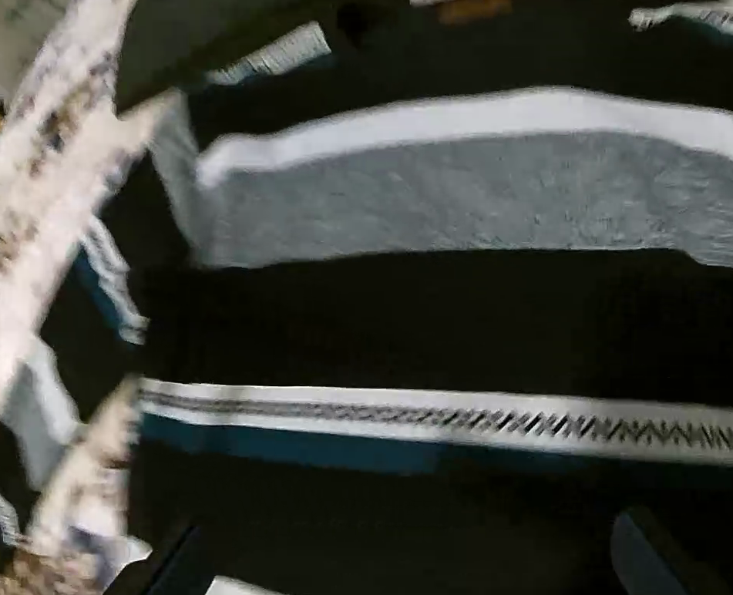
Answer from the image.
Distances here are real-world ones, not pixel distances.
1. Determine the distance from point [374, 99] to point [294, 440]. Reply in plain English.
About 20.0 centimetres apart.
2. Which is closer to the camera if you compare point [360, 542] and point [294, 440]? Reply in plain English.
Point [360, 542] is nearer the lens.
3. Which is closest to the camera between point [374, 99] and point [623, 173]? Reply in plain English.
Point [623, 173] is nearer the lens.
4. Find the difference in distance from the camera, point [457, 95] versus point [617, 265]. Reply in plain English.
I'd say 6.5 centimetres.
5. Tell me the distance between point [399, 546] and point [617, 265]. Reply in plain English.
Estimated: 15.4 centimetres.
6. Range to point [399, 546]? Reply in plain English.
Somewhere near 18.3 centimetres.
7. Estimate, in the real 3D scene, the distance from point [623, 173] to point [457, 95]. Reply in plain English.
Approximately 10.2 centimetres.
